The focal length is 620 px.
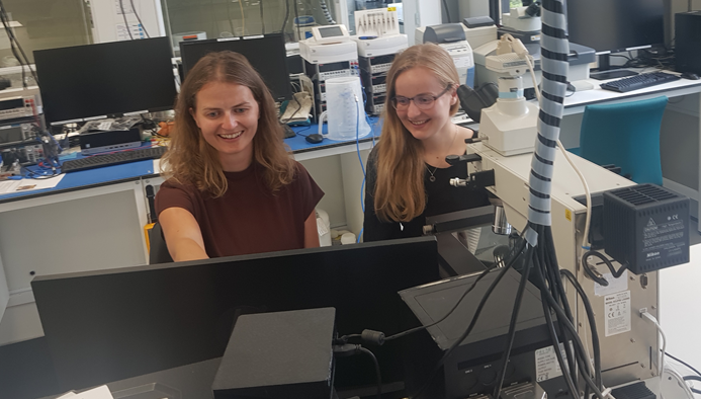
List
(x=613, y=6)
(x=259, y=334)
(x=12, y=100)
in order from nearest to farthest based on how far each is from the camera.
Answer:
(x=259, y=334)
(x=12, y=100)
(x=613, y=6)

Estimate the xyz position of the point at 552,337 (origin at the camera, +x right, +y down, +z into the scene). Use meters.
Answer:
(0.22, 0.15, 0.69)

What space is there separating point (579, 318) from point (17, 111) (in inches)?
111

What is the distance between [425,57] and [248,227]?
2.38 feet

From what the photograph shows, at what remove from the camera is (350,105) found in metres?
2.96

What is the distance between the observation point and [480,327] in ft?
2.51

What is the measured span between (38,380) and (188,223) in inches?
61.3

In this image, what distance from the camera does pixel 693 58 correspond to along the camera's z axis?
338cm

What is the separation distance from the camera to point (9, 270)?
10.4ft

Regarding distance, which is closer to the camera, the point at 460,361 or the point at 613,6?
the point at 460,361

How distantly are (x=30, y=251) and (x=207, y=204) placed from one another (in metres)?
1.90

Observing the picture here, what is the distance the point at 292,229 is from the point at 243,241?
0.15 metres

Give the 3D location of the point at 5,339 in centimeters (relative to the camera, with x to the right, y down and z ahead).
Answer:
(-171, 69, 312)

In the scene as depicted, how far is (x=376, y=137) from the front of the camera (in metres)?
3.02

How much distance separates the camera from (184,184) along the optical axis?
5.68ft

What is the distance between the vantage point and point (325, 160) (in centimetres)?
365

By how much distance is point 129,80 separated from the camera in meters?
3.03

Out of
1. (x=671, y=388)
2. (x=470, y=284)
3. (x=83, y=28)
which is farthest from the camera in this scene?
(x=83, y=28)

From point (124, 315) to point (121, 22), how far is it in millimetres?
3872

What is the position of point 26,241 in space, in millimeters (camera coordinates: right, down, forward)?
(-1642, 212, 3170)

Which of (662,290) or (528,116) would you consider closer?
(528,116)

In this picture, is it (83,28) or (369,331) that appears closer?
(369,331)

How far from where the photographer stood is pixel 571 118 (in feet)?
11.8
